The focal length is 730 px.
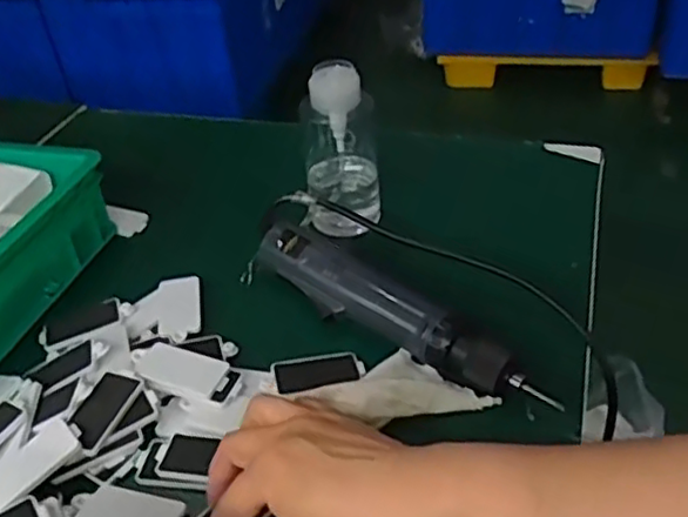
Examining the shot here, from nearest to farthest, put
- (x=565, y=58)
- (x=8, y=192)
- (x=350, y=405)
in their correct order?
(x=350, y=405), (x=8, y=192), (x=565, y=58)

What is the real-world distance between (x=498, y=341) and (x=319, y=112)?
234mm

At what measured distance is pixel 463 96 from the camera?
213.5cm

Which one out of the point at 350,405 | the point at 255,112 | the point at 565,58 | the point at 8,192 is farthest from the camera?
the point at 565,58

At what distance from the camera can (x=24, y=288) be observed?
1.863 ft

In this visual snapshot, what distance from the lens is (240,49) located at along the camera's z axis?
71.55 inches

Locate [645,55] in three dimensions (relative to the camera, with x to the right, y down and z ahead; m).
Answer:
(0.846, -0.569, 2.058)

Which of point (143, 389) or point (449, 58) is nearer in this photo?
point (143, 389)

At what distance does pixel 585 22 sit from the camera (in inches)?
80.03

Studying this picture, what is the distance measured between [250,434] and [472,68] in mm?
1982

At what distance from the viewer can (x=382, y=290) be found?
1.726ft

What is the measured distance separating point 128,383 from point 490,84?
1.903 meters

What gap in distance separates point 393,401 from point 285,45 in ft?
5.388

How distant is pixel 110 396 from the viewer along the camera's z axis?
0.479m

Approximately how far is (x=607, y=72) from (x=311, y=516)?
204.3 cm

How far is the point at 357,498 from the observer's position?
350 millimetres

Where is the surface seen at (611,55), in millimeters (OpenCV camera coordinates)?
(764, -579, 2094)

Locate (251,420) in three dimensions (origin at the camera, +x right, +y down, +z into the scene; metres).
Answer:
(-0.052, 0.091, 0.413)

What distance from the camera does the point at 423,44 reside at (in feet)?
7.424

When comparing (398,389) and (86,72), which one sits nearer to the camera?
(398,389)

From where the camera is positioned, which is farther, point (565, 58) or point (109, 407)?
point (565, 58)

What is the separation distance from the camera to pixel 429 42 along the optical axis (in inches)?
88.47

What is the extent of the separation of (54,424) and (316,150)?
290 mm
